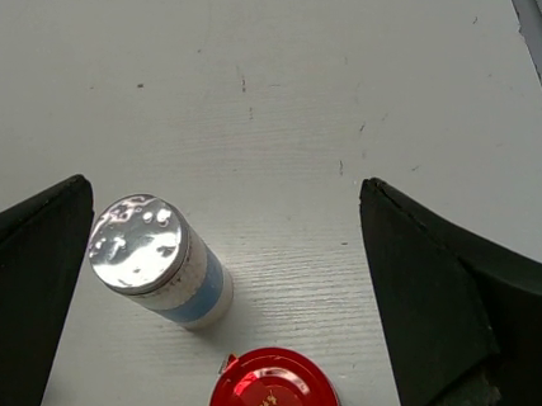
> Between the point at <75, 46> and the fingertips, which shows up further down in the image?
the fingertips
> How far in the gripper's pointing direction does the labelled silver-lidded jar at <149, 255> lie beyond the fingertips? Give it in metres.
0.041
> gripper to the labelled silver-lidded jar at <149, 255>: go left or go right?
left
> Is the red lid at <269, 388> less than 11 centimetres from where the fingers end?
no
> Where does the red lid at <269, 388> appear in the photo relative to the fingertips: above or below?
below
